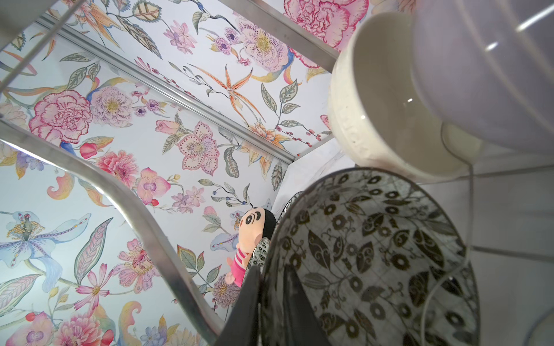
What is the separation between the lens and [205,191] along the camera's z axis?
0.645 meters

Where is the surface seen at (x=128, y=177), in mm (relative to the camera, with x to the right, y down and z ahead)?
(-431, 39, 588)

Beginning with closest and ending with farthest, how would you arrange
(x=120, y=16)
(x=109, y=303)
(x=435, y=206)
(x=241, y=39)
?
(x=435, y=206) → (x=241, y=39) → (x=120, y=16) → (x=109, y=303)

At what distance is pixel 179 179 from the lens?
629 millimetres

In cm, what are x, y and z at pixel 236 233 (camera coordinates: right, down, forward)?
(-11.3, 21.8, 64.7)

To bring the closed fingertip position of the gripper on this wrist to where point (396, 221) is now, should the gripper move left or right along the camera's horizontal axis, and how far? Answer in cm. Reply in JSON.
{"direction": "right", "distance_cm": 8.6}

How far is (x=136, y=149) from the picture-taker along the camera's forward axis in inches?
23.99

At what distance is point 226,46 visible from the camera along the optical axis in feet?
1.393

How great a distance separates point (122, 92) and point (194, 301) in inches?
28.62

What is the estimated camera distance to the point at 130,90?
637 mm

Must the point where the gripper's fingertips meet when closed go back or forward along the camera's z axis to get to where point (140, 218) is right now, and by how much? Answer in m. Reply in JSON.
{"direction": "forward", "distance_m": 0.032}

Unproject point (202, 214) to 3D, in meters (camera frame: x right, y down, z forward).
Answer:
(-0.218, 0.153, 0.629)

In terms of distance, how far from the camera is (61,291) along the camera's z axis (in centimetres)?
49.5

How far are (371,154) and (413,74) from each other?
4.4cm

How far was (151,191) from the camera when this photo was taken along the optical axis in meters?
0.600

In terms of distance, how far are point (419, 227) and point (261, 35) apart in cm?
37.9

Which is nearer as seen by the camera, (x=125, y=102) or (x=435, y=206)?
(x=435, y=206)

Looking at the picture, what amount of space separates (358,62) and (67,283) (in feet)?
2.556

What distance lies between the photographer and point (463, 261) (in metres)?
0.108

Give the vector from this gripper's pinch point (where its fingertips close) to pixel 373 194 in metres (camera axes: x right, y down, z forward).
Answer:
(0.066, -0.032, 0.028)

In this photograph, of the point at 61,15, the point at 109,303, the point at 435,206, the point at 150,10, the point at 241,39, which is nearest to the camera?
the point at 435,206

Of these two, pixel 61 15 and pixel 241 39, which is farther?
pixel 61 15

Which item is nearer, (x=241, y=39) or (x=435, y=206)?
(x=435, y=206)

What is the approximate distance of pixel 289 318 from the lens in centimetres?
6.3

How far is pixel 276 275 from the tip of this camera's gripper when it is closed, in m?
0.009

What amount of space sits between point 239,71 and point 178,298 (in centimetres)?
45.3

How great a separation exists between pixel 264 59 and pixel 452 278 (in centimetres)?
41.9
